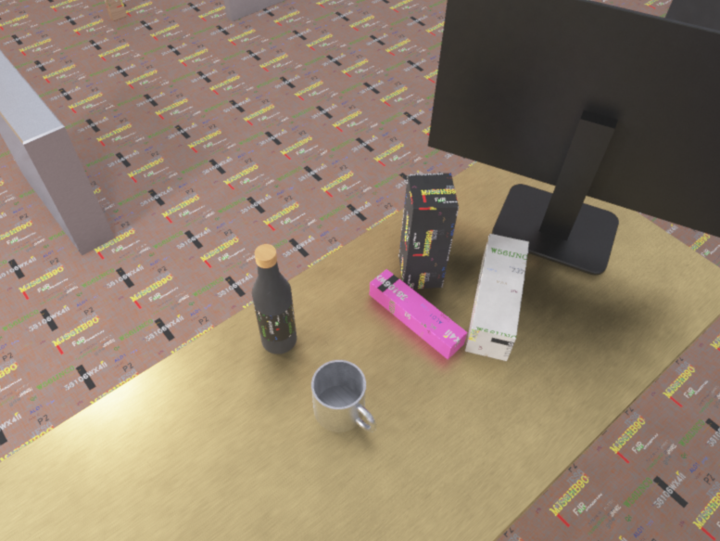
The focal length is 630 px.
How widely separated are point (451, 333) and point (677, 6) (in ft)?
5.950

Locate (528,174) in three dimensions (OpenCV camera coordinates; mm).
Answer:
(310, -175, 1149)

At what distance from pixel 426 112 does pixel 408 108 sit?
7.6cm

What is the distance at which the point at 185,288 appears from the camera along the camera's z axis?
1.904 metres

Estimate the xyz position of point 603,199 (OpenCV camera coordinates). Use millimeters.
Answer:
(435, -127, 1117)

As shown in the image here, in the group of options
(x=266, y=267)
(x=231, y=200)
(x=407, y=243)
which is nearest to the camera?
(x=266, y=267)

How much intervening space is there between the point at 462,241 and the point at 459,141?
7.42 inches

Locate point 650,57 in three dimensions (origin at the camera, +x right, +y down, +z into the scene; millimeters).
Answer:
(418, -306, 902)

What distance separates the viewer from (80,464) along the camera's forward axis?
3.028 ft

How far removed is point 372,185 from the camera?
2.188 meters

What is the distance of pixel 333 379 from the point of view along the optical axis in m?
0.984

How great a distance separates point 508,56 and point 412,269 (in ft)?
1.242

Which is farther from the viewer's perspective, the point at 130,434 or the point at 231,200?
the point at 231,200

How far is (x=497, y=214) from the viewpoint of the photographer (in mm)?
1243

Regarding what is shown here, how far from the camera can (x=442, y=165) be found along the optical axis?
2254 millimetres

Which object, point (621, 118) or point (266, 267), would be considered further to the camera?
point (621, 118)

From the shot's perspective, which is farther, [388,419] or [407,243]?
[407,243]

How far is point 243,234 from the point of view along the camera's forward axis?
2.039 meters

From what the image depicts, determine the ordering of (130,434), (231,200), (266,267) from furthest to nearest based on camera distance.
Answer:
(231,200) > (130,434) > (266,267)

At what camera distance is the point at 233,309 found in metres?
1.860

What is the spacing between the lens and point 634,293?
3.710 feet

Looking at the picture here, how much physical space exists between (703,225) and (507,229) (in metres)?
0.333

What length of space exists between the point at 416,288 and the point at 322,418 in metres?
0.310
